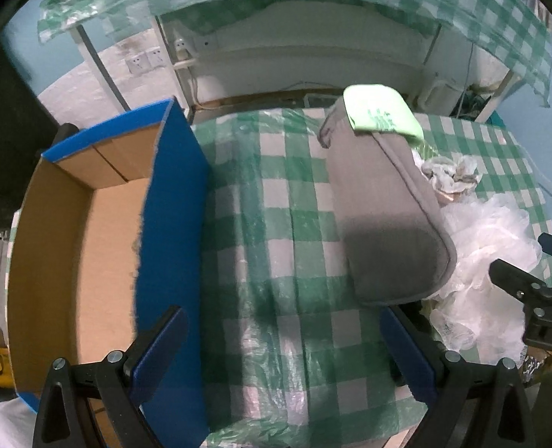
Operator: Where in the image do you see any tablecloth, and how far from the camera (in centimetres)?
Robot: column 269, row 196, 24.1cm
Operator: Is there a green cloth in this image? Yes or no?
Robot: yes
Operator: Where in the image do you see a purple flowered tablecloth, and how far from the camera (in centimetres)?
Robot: No purple flowered tablecloth in view, so I can't say.
